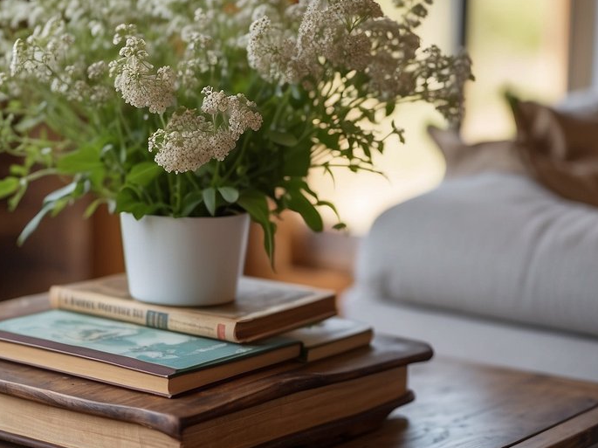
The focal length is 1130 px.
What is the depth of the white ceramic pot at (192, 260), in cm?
129.0
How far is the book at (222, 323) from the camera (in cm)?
130.9
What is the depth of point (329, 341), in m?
1.32
